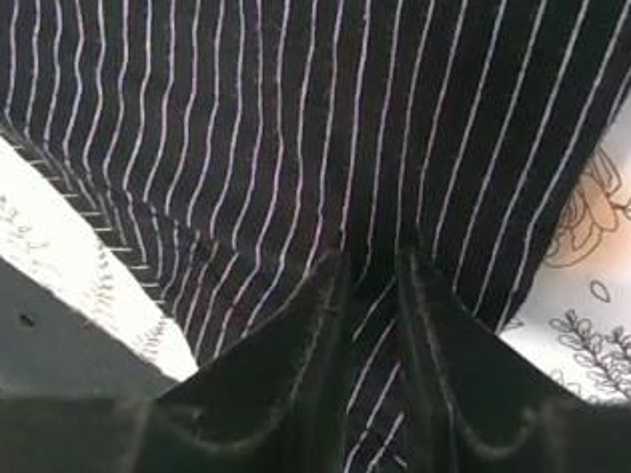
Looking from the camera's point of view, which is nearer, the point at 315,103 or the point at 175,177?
the point at 315,103

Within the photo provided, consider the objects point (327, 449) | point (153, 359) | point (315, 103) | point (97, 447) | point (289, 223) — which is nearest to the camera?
point (97, 447)

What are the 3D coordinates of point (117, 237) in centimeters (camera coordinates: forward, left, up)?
(19.5, 4.7, 0.0)

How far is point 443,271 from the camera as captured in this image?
14.4 centimetres

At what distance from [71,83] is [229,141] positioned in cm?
4.0

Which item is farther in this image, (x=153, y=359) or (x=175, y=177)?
(x=153, y=359)

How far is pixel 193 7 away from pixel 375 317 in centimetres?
6.9

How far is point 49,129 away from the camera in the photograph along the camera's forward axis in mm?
180

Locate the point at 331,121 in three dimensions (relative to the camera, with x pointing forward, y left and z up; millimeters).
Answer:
(140, -3, 21)

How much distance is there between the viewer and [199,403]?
0.265ft

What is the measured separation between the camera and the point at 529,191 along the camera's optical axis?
127 mm

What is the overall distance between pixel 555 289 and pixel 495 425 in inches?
2.91

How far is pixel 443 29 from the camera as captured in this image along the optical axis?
117mm

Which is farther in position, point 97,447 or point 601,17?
point 601,17

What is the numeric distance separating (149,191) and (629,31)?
10.8cm

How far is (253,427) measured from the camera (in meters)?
0.07

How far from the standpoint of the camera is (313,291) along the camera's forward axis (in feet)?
0.40

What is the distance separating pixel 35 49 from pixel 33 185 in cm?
4.4

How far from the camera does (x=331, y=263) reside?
0.448 ft

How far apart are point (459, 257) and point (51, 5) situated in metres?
0.10

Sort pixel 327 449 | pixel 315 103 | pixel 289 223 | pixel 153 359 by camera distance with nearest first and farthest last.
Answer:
pixel 327 449 < pixel 315 103 < pixel 289 223 < pixel 153 359

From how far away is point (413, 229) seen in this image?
143 mm

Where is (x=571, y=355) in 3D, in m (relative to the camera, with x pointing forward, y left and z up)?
(0.147, -0.049, -0.022)
